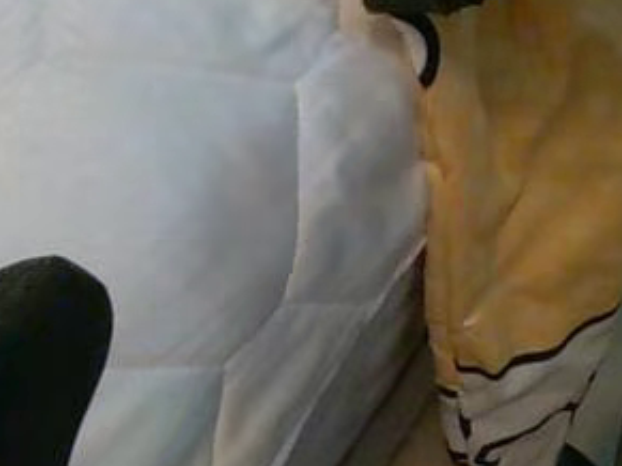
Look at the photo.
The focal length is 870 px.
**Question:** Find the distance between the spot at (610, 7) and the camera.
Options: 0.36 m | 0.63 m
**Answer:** 0.36 m

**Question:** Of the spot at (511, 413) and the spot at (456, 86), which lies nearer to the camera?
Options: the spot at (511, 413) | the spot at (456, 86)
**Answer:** the spot at (456, 86)

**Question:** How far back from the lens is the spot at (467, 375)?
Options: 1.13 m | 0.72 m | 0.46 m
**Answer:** 0.46 m

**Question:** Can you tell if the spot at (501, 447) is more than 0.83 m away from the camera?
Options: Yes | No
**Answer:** No

